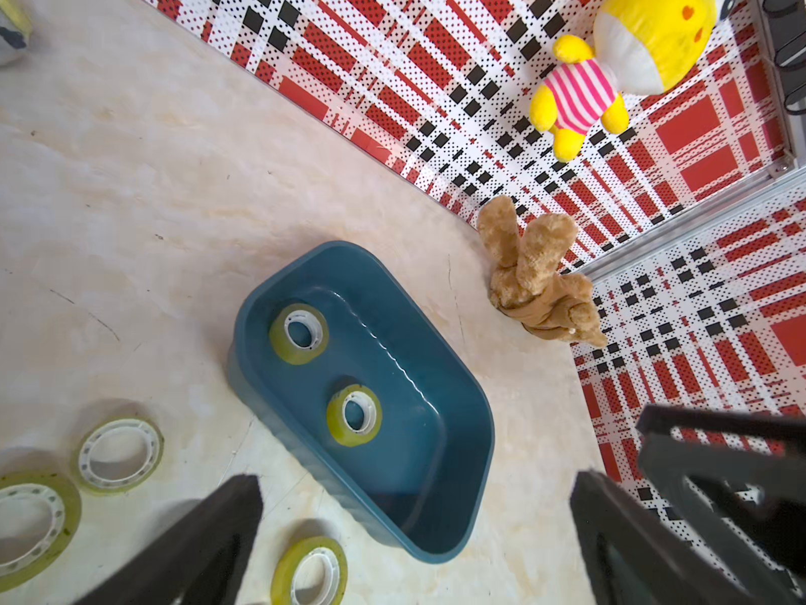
> What about the tape roll at pixel <15, 557>, within 490 millimeters of the jaw tips?
yes
